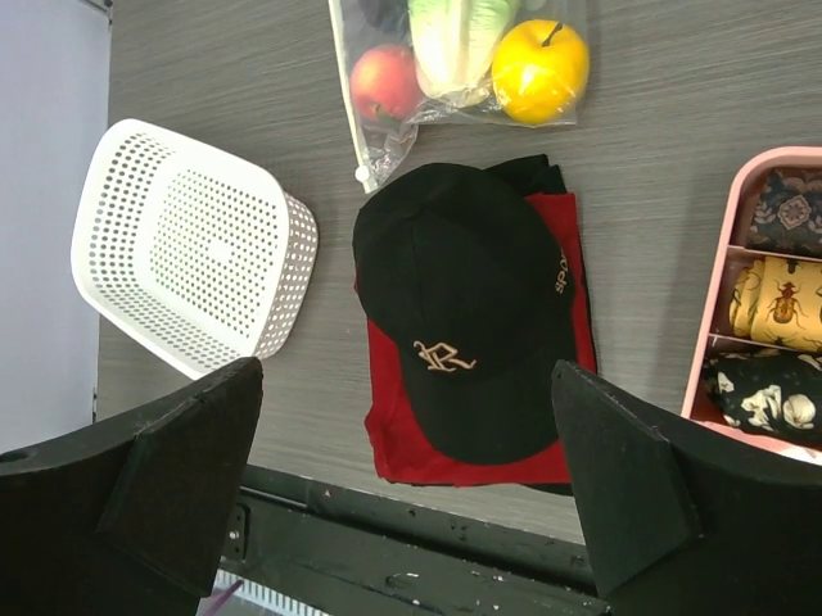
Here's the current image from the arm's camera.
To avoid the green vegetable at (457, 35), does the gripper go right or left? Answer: Left.
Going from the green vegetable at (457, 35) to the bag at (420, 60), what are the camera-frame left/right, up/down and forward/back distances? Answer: Left: 0.031 metres, down: 0.013 metres, forward: 0.018 metres.
